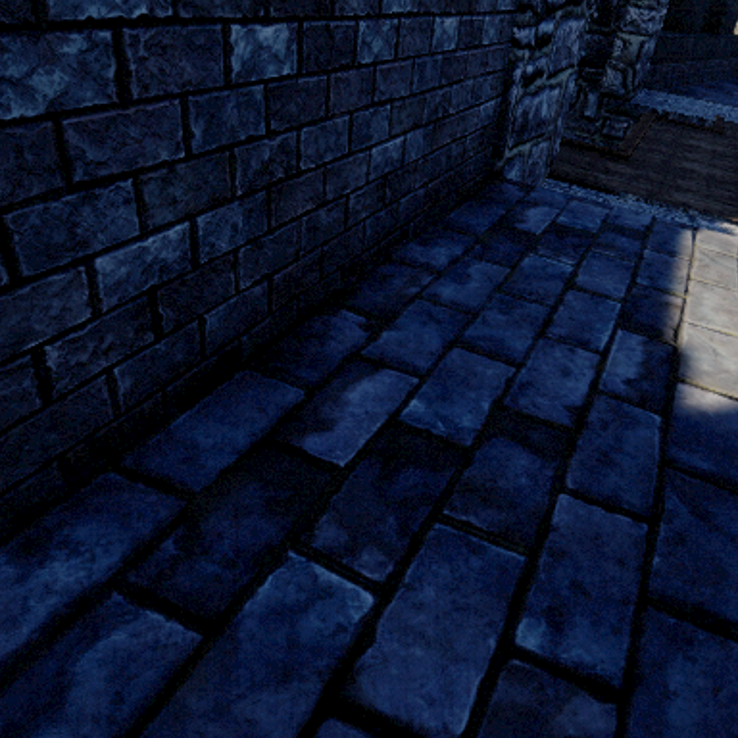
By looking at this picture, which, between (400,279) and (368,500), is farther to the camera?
(400,279)

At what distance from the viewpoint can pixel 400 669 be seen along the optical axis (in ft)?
4.07

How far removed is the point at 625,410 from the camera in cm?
200

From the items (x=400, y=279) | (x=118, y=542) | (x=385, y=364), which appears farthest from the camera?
(x=400, y=279)

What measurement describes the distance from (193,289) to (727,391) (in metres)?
1.89

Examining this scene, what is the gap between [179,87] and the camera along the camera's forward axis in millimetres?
1488

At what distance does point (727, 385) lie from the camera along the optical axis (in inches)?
85.5

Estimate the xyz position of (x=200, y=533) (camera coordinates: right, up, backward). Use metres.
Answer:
(-0.39, -0.39, -1.52)

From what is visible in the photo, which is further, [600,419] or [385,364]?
[385,364]

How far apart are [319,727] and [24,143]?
120 cm

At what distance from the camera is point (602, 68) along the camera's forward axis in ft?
33.7

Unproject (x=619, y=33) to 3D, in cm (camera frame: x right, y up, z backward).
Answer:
(420, 559, -972)

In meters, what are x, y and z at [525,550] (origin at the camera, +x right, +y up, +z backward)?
(0.39, -0.45, -1.48)

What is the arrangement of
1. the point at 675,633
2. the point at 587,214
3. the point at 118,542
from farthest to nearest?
the point at 587,214
the point at 118,542
the point at 675,633

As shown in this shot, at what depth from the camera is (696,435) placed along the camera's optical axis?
1907mm

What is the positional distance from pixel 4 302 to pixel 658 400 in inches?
75.5

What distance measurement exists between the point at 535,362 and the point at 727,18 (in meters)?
17.2

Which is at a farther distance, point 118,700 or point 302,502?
point 302,502

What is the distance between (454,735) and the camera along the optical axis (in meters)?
1.15

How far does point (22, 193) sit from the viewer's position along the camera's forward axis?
49.1 inches

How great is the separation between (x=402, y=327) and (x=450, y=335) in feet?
0.60

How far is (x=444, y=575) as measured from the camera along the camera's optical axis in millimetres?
1421

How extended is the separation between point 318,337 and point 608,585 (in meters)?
1.28
